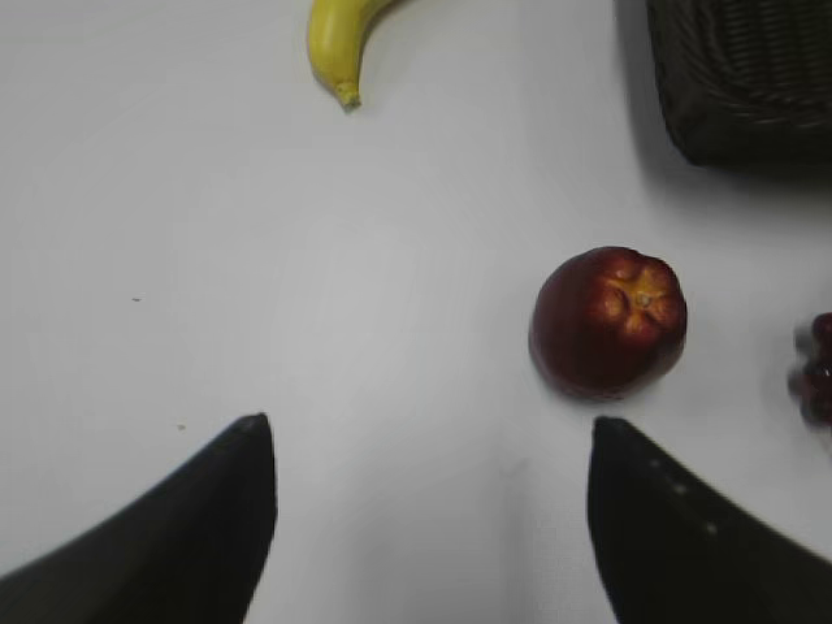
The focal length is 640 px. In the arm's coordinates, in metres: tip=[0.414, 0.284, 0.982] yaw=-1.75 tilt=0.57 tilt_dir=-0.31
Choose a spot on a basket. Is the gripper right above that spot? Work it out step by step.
Basket: pixel (706, 48)
Spot straight below the gripper: (387, 441)
Error right in the picture: about 0.136 m
Error up in the picture: about 0.177 m
Picture right, in the arm's axes = (cos(yaw), sin(yaw)) = (cos(-1.75), sin(-1.75)) = (-0.178, -0.984)
Picture up, in the arm's axes = (-sin(yaw), cos(yaw)) = (0.984, -0.178)
Move = error right * picture right + error up * picture up = 0.136 * (-0.178, -0.984) + 0.177 * (0.984, -0.178) = (0.150, -0.165) m
New position = tip + move = (0.414, 0.284) + (0.150, -0.165) = (0.564, 0.119) m
Distance to move = sqrt(0.150^2 + (-0.165)^2) = 0.223 m
Lined up (within 0.02 m)? 0.223 >= 0.02, so no
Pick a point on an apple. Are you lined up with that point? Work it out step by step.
Apple: pixel (607, 330)
Spot straight below the gripper: (387, 441)
Error right in the picture: about 0.094 m
Error up in the picture: about 0.050 m
Picture right, in the arm's axes = (cos(yaw), sin(yaw)) = (cos(-1.75), sin(-1.75)) = (-0.178, -0.984)
Picture up, in the arm's axes = (-sin(yaw), cos(yaw)) = (0.984, -0.178)
Move = error right * picture right + error up * picture up = 0.094 * (-0.178, -0.984) + 0.050 * (0.984, -0.178) = (0.032, -0.101) m
New position = tip + move = (0.414, 0.284) + (0.032, -0.101) = (0.446, 0.183) m
Distance to move = sqrt(0.032^2 + (-0.101)^2) = 0.106 m
Lined up (within 0.02 m)? 0.106 >= 0.02, so no
